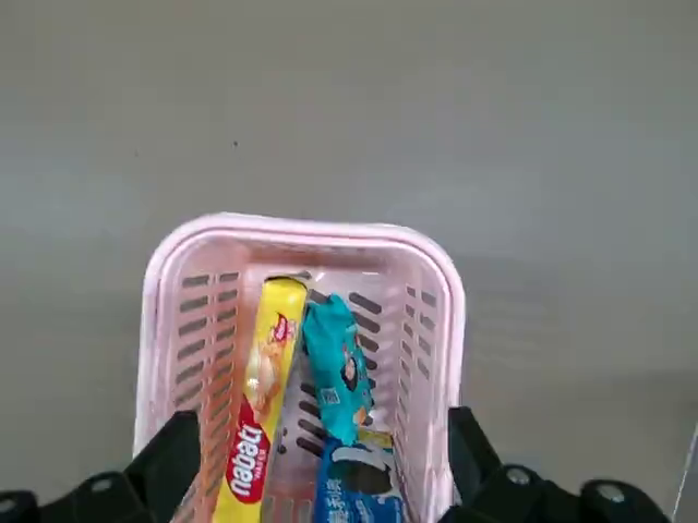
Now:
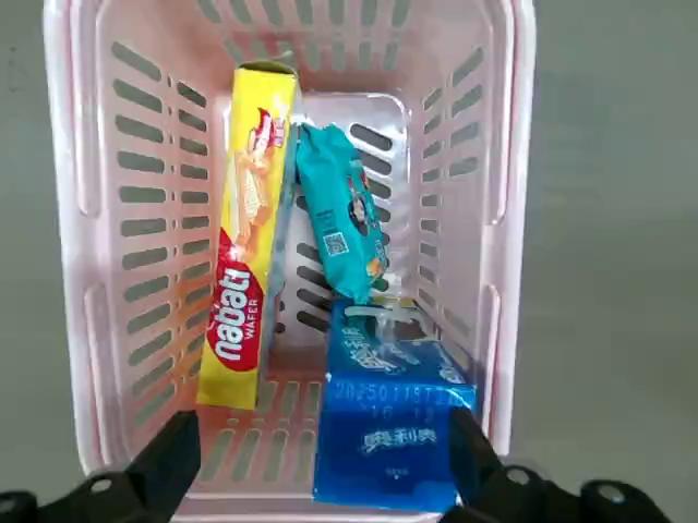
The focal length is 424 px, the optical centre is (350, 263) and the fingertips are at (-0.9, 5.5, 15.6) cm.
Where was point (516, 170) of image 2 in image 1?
[450, 393]
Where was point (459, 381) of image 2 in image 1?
out of view
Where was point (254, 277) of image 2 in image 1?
[265, 433]
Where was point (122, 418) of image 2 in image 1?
out of view
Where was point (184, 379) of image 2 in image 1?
[203, 501]
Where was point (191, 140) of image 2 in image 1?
[225, 310]
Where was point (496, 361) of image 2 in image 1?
out of view
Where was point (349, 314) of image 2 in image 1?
[336, 458]
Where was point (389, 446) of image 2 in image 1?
out of view
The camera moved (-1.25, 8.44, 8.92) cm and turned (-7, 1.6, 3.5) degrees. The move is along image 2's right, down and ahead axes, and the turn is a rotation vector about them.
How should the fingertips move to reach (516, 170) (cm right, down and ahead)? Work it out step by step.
Match in image 1: (450, 393)
Lens distortion: small
Without the rotation = (450, 393) rotated by (7, -1.6, -3.5) degrees = (441, 332)
Shift in y = 332 − 170 = 162 px
Pixels from centre = 332 − 263 = 69 px
Depth = (focal length × move down − pixels from centre × move ahead) / shift = (424 × 8.44 − 69 × 8.92) / 162 = (3578.56 − 615.48) / 162 = 2963.08 / 162 = 18.3 cm
Right of the camera = (x − centre x) × depth / focal length = (516 − 350) × 18.3 / 424 = 7.2 cm
Down from the camera = (y − centre y) × depth / focal length = (170 − 263) × 18.3 / 424 = -4.0 cm
Offset = (right, down, depth) − fingertips = (7.2, -4.0, 18.3) − (-0.9, 5.5, 15.6) = (8.1, -9.5, 2.7) cm
Would the fingertips close on that exact spot? no
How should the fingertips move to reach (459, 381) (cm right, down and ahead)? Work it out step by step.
Match in image 1: out of view, so can't triangulate
Depth by eye ≈ 16.9 cm
Right of the camera = (x − centre x) × depth / focal length = (459 − 350) × 16.9 / 424 = 4.3 cm
Down from the camera = (y − centre y) × depth / focal length = (381 − 263) × 16.9 / 424 = 4.7 cm
Offset = (right, down, depth) − fingertips = (4.3, 4.7, 16.9) − (-0.9, 5.5, 15.6) = (5.2, -0.8, 1.3) cm
Would the fingertips close on that exact spot? no
